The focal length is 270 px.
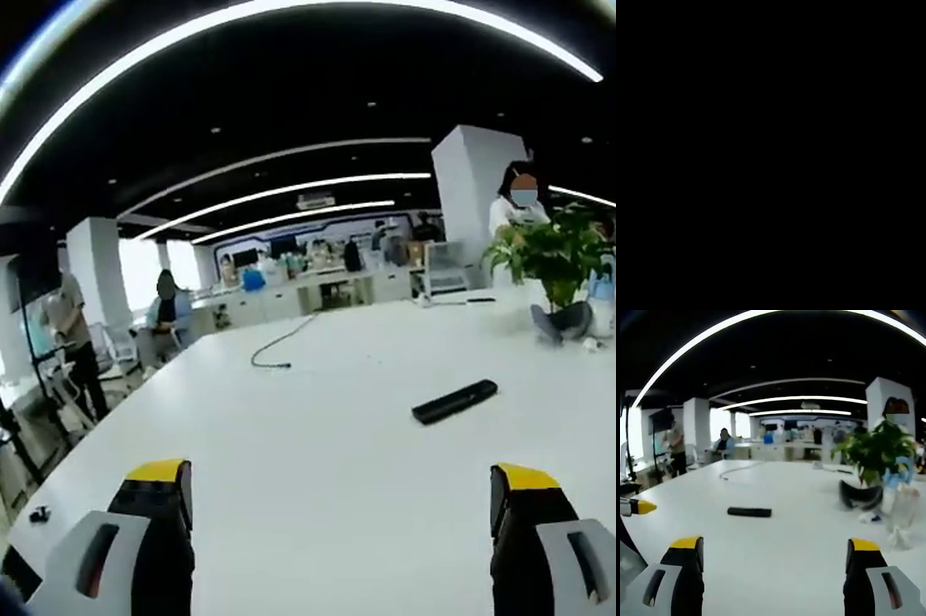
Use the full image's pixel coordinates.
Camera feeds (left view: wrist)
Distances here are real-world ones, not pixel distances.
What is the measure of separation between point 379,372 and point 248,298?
241.9 cm

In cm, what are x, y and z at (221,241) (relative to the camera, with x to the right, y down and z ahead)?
(-169.5, -130.7, 496.9)

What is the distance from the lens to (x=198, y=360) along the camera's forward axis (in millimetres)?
846

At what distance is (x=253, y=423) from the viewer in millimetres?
417

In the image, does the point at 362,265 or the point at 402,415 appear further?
the point at 362,265

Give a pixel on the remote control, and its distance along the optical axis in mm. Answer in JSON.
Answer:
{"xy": [454, 402], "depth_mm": 333}

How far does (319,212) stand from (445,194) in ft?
7.660

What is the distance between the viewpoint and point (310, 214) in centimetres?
477.4

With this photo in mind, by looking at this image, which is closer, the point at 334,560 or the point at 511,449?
the point at 334,560

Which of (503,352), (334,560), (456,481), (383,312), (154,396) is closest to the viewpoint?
(334,560)

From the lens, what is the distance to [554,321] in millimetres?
455

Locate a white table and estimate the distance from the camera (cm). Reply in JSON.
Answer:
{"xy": [307, 450], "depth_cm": 32.5}

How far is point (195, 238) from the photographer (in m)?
4.966

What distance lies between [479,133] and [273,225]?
372.5cm

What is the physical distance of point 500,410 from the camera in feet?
0.957

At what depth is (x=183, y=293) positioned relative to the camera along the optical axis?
2.551 m

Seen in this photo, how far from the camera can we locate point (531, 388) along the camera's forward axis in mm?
308

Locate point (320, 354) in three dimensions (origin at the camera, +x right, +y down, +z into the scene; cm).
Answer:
(3.0, 11.9, 68.3)

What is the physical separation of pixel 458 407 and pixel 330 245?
12.729 feet
